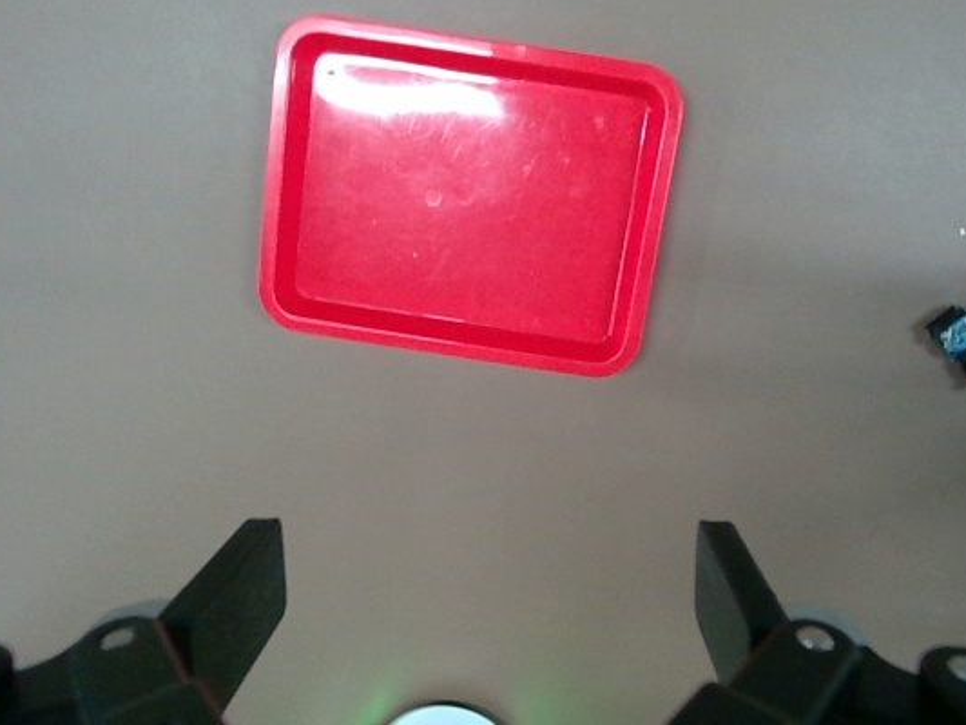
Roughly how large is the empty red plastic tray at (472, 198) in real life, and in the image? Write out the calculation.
Real span ≈ 33.4 cm
Edge pixels: (267, 168), (662, 226)
Span in the image = √((662 − 267)² + (226 − 168)²) = 399 px
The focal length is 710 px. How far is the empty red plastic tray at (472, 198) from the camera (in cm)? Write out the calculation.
Distance from the camera = focal length × real span ÷ span in the image = 710 × 33.4 ÷ 399 = 59.4 cm
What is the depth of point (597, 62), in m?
0.563
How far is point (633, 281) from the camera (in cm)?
60.3
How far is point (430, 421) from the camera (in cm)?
65.7
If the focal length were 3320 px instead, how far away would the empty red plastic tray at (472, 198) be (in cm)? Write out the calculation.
Distance from the camera = focal length × real span ÷ span in the image = 3320 × 33.4 ÷ 399 = 277.9 cm
